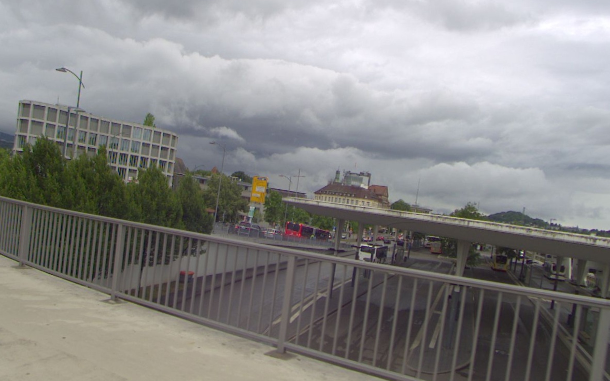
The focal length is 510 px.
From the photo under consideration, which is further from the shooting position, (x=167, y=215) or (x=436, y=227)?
(x=167, y=215)

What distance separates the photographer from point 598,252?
22.3 metres

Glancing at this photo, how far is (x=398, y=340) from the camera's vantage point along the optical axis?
1290 inches

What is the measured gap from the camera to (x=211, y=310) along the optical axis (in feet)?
107

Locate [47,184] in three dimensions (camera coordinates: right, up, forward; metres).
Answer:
(-9.46, 0.20, 18.20)

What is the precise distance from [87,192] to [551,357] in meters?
30.9

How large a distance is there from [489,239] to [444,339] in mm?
11598

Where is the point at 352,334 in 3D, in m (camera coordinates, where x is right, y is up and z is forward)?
(3.04, -8.93, 32.87)

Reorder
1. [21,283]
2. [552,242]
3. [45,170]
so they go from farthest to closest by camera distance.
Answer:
[552,242] → [45,170] → [21,283]

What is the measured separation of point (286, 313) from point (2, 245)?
2825cm

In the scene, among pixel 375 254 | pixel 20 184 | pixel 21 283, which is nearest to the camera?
pixel 21 283

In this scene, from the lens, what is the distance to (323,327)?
3348 cm

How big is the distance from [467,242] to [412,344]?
7032mm

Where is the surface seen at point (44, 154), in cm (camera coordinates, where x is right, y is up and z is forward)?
(-994, 134, 1891)

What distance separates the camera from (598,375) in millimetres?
30746

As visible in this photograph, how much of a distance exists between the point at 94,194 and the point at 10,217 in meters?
16.7

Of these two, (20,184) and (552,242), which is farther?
(552,242)

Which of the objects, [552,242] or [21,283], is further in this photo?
[552,242]

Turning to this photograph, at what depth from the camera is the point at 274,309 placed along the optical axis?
121ft

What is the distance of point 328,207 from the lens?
34.0 metres

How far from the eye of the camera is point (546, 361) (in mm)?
33014

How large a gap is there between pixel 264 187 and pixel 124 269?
230 feet

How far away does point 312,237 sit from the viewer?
255ft
